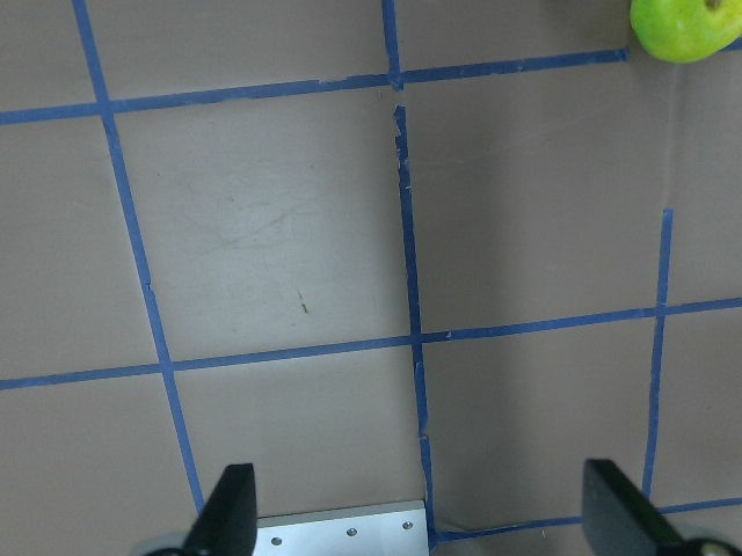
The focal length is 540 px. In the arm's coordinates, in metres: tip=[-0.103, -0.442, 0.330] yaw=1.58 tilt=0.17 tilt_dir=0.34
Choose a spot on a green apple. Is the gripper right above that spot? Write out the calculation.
Green apple: at (681, 31)
Where the gripper would land: (368, 242)
Offset right in the picture: about 0.226 m
Offset up in the picture: about 0.162 m
Picture right, in the arm's axes = (cos(yaw), sin(yaw)) = (cos(1.58), sin(1.58)) = (-0.009, 1.000)
Picture up, in the arm's axes = (-sin(yaw), cos(yaw)) = (-1.000, -0.009)
Move = offset right * picture right + offset up * picture up = 0.226 * (-0.009, 1.000) + 0.162 * (-1.000, -0.009) = (-0.164, 0.225) m
Goal = tip + move = (-0.103, -0.442) + (-0.164, 0.225) = (-0.267, -0.217) m
Length of the move = sqrt((-0.164)^2 + 0.225^2) = 0.278 m
Lined up (within 0.02 m)? 0.278 >= 0.02, so no
